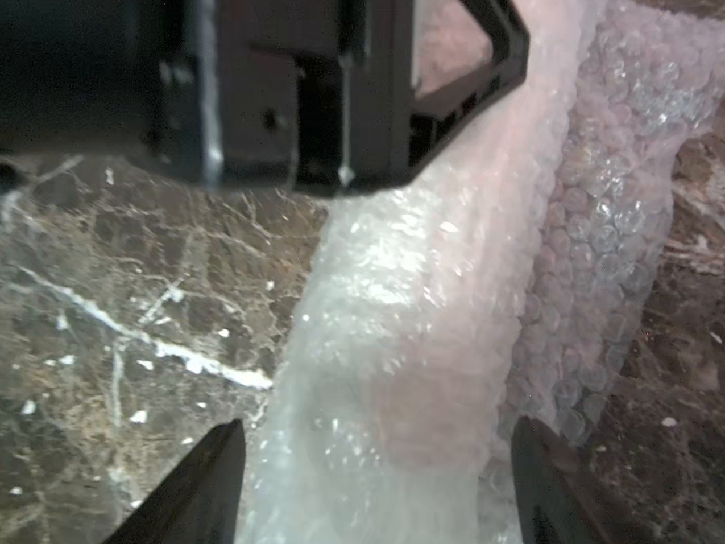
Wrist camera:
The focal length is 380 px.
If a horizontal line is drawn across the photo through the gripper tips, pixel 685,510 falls below it.
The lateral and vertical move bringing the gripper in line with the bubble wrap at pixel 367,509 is 2 millimetres left and 30 millimetres down.
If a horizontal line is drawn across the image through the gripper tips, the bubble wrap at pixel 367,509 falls below it.
